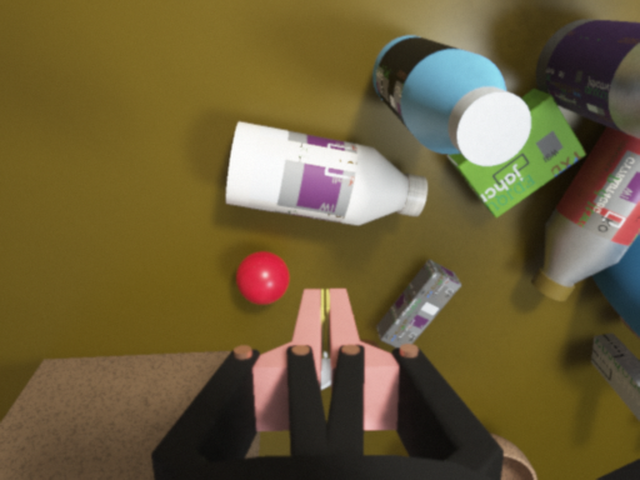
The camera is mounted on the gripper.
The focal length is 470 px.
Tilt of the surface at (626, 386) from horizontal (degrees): 90
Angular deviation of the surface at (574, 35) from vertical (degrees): 0
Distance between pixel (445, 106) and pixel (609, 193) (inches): 7.6
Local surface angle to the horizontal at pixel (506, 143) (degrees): 0
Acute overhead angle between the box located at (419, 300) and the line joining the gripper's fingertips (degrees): 58
